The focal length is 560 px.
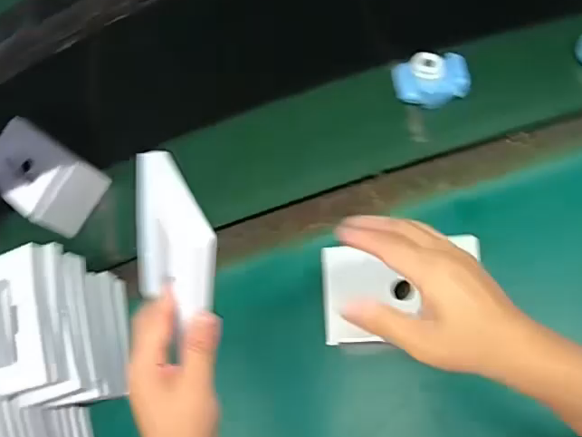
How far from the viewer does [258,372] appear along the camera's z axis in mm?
613

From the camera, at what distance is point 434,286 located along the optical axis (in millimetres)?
315

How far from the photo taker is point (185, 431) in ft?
1.14

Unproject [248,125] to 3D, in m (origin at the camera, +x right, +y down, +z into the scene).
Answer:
(-0.055, -0.120, 0.711)

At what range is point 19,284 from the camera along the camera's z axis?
50.2cm

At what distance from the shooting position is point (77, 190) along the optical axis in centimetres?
67.2

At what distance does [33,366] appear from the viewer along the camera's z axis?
1.553 feet

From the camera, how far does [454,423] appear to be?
54.3 cm

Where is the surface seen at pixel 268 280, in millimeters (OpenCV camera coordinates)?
(-26, 69, 624)

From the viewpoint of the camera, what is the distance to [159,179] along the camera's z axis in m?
0.36

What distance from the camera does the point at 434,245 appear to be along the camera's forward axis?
13.39 inches

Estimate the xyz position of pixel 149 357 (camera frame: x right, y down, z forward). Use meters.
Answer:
(-0.094, 0.090, 0.352)
